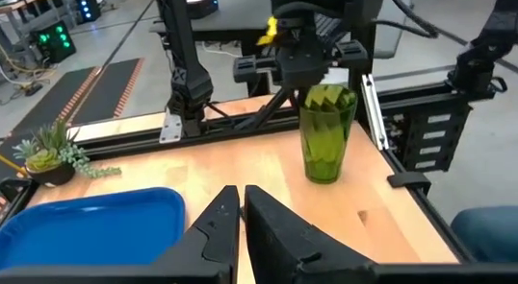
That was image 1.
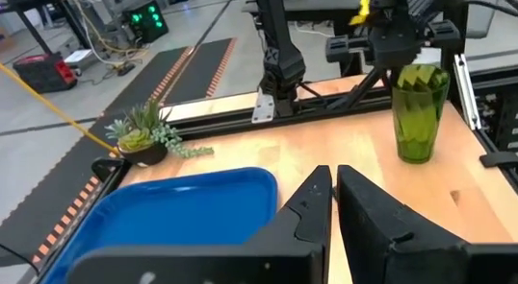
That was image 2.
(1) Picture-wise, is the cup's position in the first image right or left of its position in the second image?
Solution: left
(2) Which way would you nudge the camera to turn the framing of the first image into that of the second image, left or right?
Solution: left
